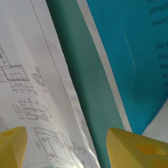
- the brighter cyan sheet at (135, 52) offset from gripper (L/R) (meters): 0.045 right
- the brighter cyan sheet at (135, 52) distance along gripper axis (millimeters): 20
